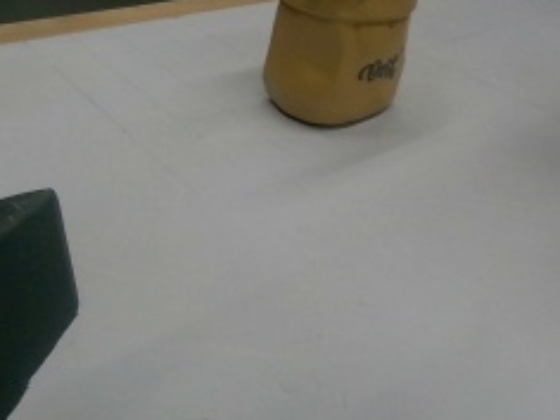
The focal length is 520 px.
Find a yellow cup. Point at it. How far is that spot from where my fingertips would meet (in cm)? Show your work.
Where the fingertips would meet: at (327, 218), depth ≈ 10.8 cm
Yellow cup: at (340, 29), depth ≈ 26.2 cm
Ahead = object depth - fingertip depth = 26.2 - 10.8 = 15.4 cm
Right of the fingertips ≈ 1.4 cm
Down from the fingertips ≈ -10.3 cm
Total distance = √(ahead² + right² + down²) = √(15.4² + 1.4² + (-10.3)²) = 18.6 cm
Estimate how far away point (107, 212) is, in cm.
22.3
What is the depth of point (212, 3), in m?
0.484
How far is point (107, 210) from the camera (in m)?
0.225
